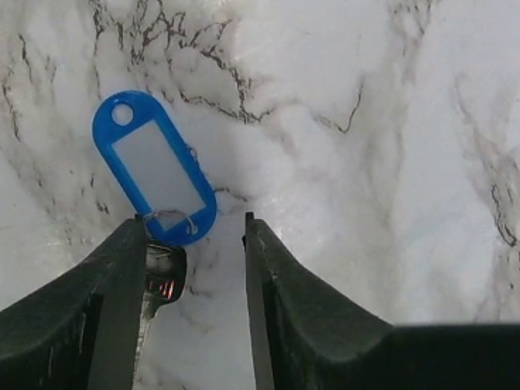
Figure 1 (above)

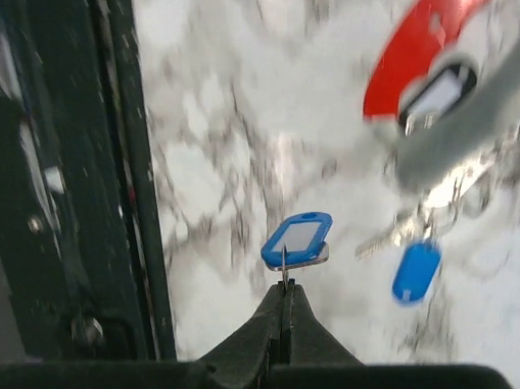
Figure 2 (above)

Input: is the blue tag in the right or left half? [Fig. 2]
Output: right
